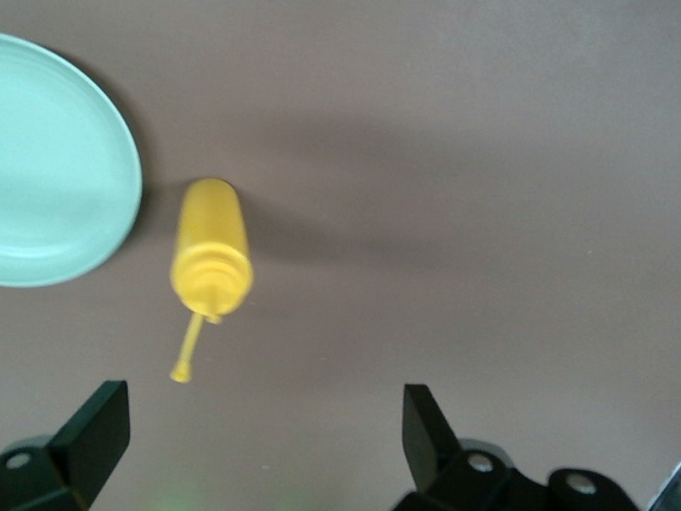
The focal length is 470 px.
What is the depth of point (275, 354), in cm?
49.3
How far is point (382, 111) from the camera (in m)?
0.40
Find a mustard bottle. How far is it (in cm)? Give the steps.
Position in the image: (210, 253)
Edge pixels: (170, 280), (253, 280)
Apparent span = 253 - 170 = 83 px
Physical span ~ 5.0 cm
Distance = focal length * physical span / apparent span = 470 * 5.0 / 83 = 28.3 cm
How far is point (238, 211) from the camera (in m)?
0.37
